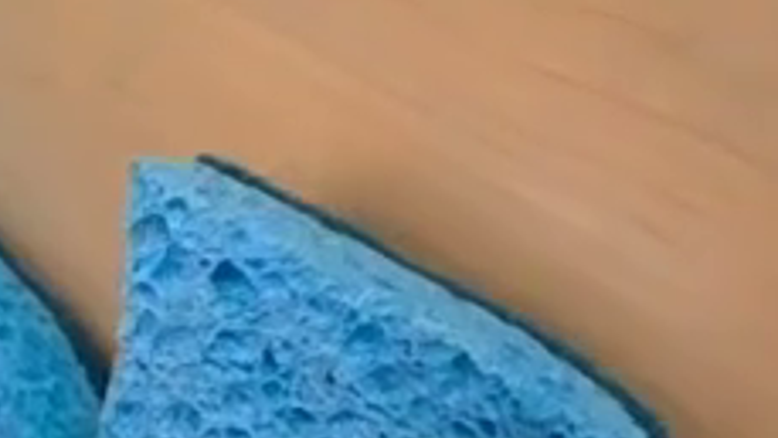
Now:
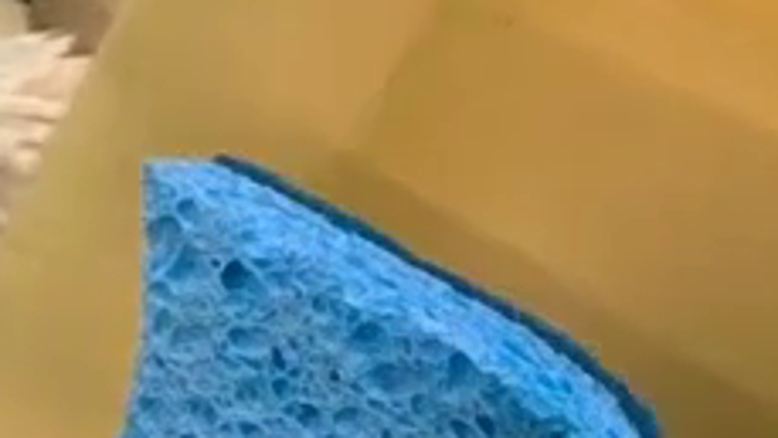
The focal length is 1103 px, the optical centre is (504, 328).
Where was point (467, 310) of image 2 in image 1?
moved
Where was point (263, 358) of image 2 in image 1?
moved
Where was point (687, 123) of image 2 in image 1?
out of view
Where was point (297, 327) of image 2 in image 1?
moved
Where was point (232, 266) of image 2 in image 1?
moved
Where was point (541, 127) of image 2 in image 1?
out of view
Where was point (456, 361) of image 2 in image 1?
moved
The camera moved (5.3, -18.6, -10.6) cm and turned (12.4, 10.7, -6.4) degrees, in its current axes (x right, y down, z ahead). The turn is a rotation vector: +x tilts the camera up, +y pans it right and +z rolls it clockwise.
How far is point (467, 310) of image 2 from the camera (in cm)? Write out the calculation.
Match in image 1: it moved, so can't triangulate
Depth by eye ≈ 11.8 cm
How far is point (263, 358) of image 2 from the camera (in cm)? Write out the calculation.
Match in image 1: it moved, so can't triangulate
Depth by eye ≈ 12.3 cm
